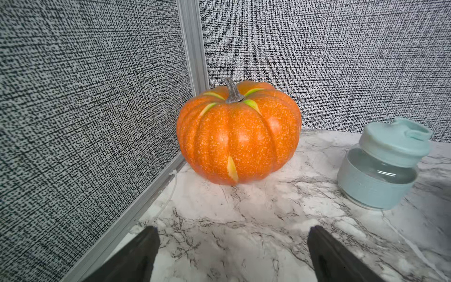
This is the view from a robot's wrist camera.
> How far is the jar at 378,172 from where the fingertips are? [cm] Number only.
21.6
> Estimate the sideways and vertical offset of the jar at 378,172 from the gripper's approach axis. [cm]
right 18.9, then down 3.4
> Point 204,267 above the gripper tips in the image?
no
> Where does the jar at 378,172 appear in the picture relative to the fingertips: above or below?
above
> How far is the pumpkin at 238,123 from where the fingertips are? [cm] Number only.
13.3
